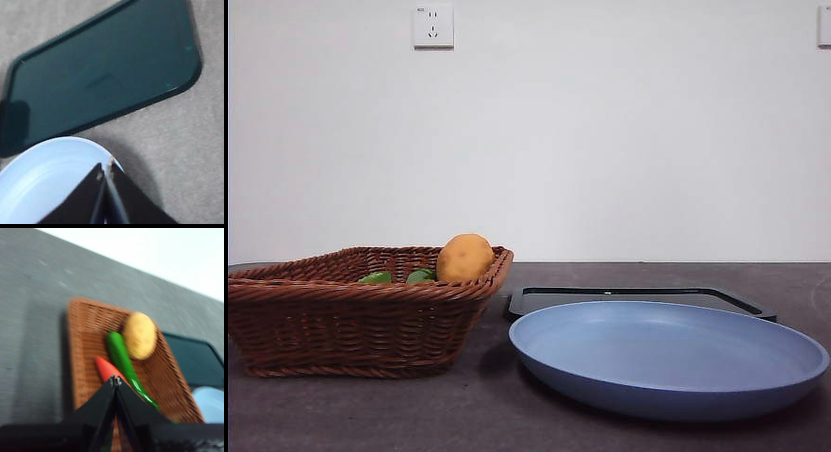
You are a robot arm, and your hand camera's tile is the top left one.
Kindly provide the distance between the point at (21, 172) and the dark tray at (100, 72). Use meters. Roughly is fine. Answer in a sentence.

The distance of the point at (21, 172) from the dark tray at (100, 72) is about 0.13 m.

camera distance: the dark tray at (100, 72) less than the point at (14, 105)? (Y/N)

Y

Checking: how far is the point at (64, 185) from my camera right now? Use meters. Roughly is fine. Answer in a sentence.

The distance from the camera to the point at (64, 185) is 0.33 m.

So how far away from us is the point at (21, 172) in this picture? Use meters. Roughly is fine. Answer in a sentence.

The point at (21, 172) is at a depth of 0.36 m.

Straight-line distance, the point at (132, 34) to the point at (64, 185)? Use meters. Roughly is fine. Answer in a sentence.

The point at (132, 34) and the point at (64, 185) sit about 0.18 m from each other.

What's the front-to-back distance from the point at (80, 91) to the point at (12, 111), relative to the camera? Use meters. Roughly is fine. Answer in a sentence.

Depth-wise, the point at (12, 111) exceeds the point at (80, 91) by 0.06 m.

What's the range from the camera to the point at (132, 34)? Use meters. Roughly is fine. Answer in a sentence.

The point at (132, 34) is at a depth of 0.37 m.

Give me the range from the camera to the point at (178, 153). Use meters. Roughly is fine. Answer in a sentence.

From where the picture was taken, the point at (178, 153) is about 0.28 m away.

